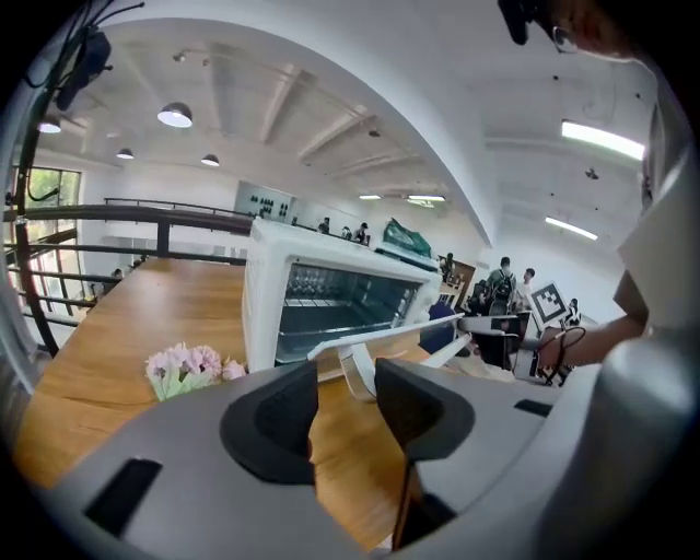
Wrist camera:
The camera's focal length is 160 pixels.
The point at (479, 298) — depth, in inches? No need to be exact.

127 inches

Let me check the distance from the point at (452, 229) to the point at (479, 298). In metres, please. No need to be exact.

2.41 metres

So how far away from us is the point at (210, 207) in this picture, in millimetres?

4219 millimetres

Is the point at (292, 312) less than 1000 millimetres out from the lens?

yes

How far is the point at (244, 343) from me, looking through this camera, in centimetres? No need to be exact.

34 centimetres

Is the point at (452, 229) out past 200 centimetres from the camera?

yes

